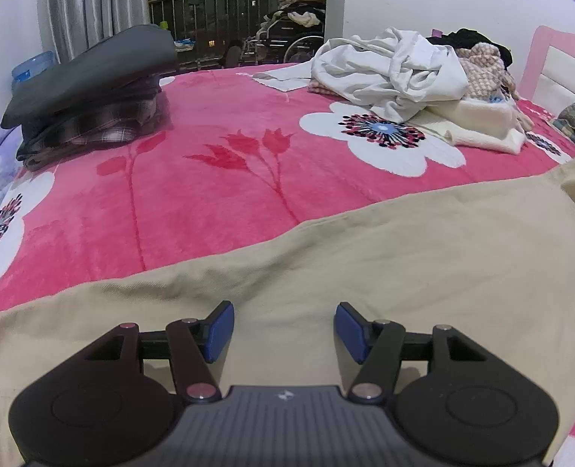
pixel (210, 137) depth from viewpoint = 33.3 centimetres.
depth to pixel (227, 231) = 20.8 centimetres.
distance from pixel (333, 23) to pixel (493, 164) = 171.3 centimetres.
